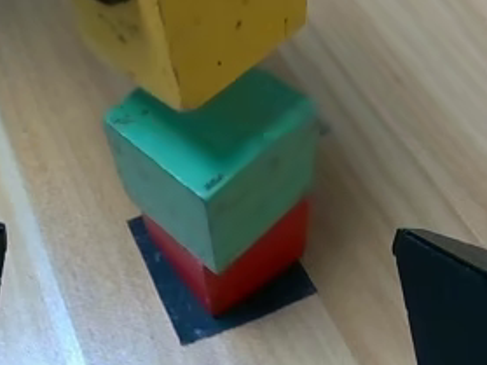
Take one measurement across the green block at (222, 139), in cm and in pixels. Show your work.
Physical size ≈ 5.7 cm
Edge pixels: (143, 215), (283, 81)
Size in pixels = √((283 - 143)² + (215 - 81)²) = 194 px
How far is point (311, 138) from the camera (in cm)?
18.2
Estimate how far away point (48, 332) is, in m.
0.24
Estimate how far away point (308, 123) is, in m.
0.17
